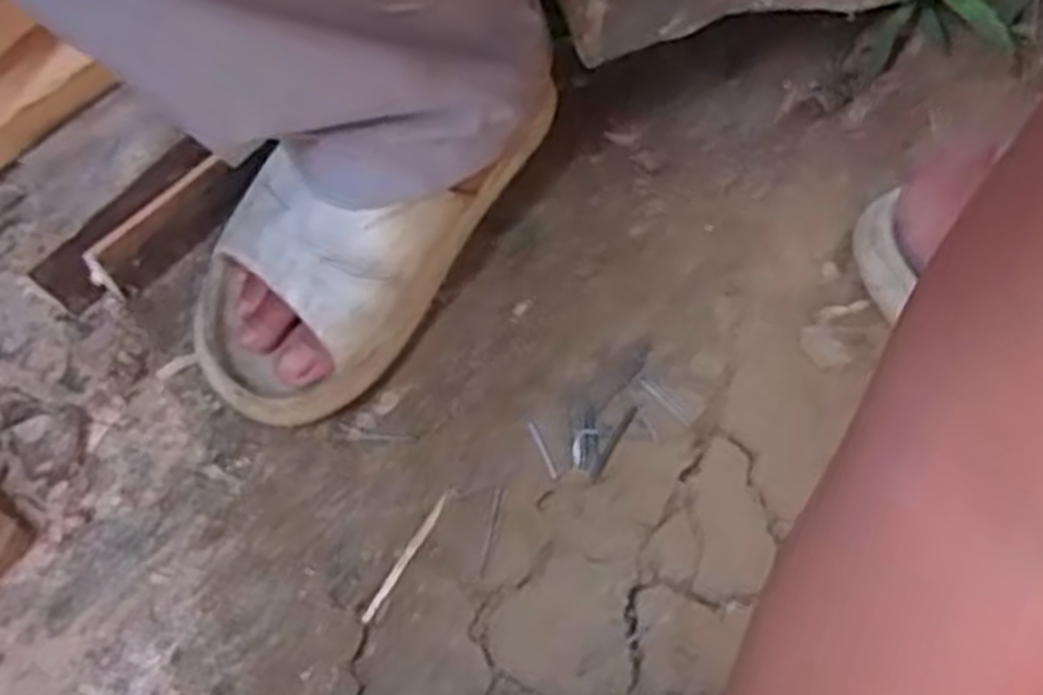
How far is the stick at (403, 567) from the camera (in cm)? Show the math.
Opposite edges: (448, 493), (361, 625)
Real size ≈ 8.8 cm
Apparent size = √((448 - 361)² + (625 - 493)²) = 158 px
Focal length ≈ 1060 px
Distance from the camera = focal length × real size / apparent size = 1060 × 8.8 / 158 = 59.0 cm
